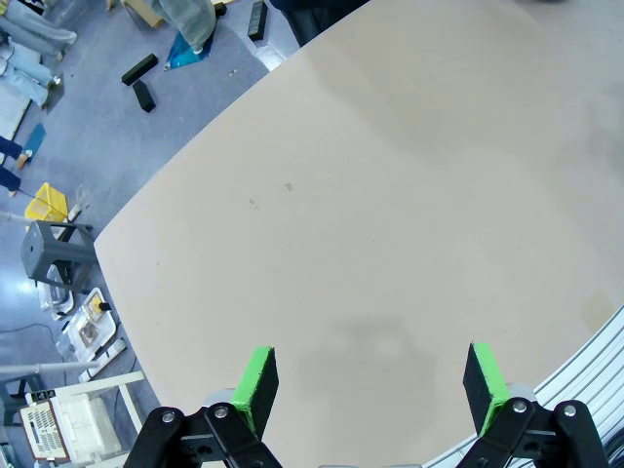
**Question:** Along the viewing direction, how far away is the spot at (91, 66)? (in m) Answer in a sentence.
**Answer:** The estimated depth of the spot at (91, 66) from the camera is 2.110 m.

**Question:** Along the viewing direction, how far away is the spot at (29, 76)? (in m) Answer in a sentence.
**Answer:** The estimated depth of the spot at (29, 76) from the camera is 1.971 m.

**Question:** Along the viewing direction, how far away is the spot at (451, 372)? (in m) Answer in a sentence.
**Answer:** The estimated depth of the spot at (451, 372) from the camera is 0.374 m.

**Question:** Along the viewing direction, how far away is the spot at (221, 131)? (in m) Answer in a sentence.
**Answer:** The estimated depth of the spot at (221, 131) from the camera is 0.539 m.

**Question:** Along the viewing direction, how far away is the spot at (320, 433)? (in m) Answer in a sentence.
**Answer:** The estimated depth of the spot at (320, 433) from the camera is 0.412 m.

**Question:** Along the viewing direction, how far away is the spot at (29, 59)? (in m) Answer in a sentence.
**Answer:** The estimated depth of the spot at (29, 59) from the camera is 1.912 m.

